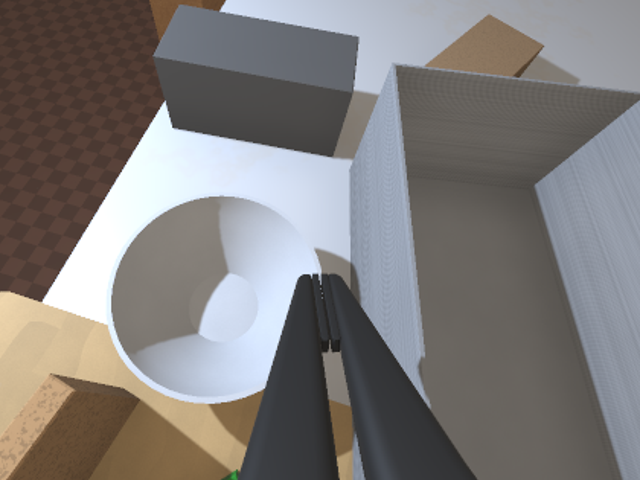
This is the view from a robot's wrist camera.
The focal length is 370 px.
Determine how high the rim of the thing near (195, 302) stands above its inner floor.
47 mm
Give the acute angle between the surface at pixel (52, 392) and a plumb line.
90 degrees
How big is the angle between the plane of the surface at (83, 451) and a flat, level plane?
90 degrees
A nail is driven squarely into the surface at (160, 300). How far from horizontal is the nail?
38 degrees
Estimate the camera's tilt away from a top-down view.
26 degrees
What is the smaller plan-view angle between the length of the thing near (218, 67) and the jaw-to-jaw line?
10 degrees
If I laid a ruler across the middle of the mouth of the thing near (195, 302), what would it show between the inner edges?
106 mm
